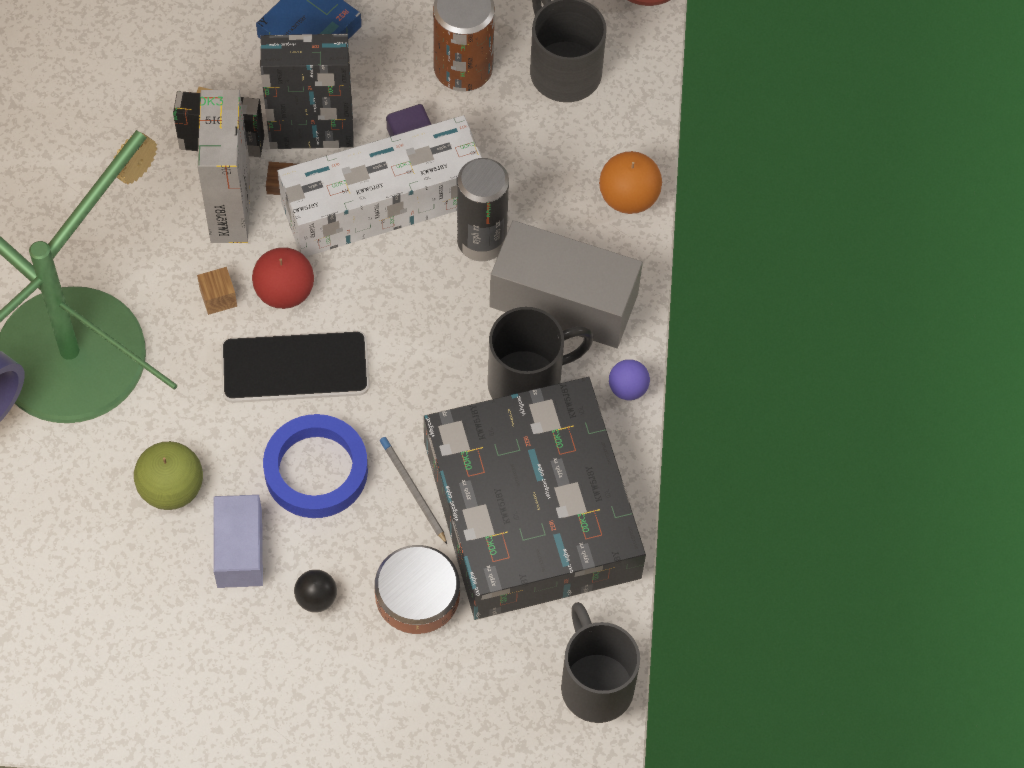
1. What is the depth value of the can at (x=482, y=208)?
2.61 m
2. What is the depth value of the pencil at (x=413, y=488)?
2.59 m
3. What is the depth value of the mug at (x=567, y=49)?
2.83 m
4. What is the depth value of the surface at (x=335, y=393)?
2.63 m
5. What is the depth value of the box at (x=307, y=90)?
2.66 m
